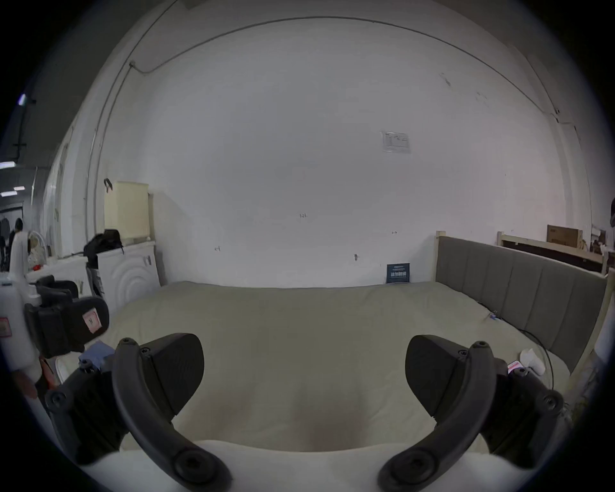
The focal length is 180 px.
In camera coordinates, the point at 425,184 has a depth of one hundred six centimetres.
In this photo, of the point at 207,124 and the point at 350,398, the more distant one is the point at 207,124.
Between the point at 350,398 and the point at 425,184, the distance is one hundred thirty-one centimetres.
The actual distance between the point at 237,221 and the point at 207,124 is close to eighty-five centimetres.
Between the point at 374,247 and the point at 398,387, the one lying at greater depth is the point at 374,247.
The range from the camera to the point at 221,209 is one hundred seventeen centimetres.
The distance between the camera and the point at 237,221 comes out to one hundred eighteen centimetres.
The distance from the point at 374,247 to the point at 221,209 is one hundred eight centimetres.
